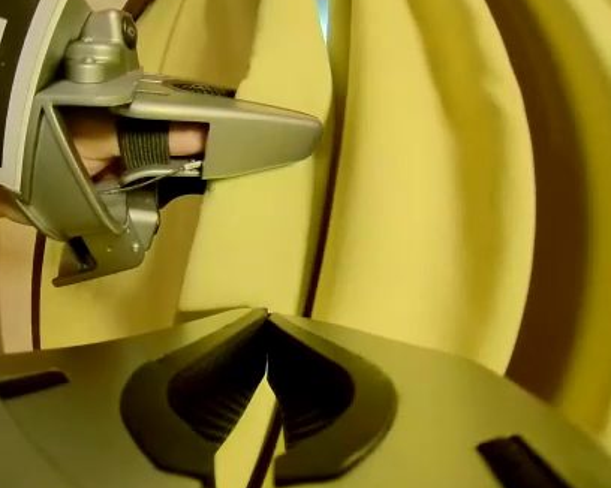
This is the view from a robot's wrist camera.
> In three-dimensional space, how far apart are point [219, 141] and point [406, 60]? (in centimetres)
About 15.1 cm.
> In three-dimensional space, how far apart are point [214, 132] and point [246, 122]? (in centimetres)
About 1.4 cm.
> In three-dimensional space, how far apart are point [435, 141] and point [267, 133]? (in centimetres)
About 11.5 cm.
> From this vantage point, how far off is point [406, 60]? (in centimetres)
About 12.7 cm.
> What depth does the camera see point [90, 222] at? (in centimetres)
About 6.4 cm.
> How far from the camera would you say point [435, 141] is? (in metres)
About 0.134 m.
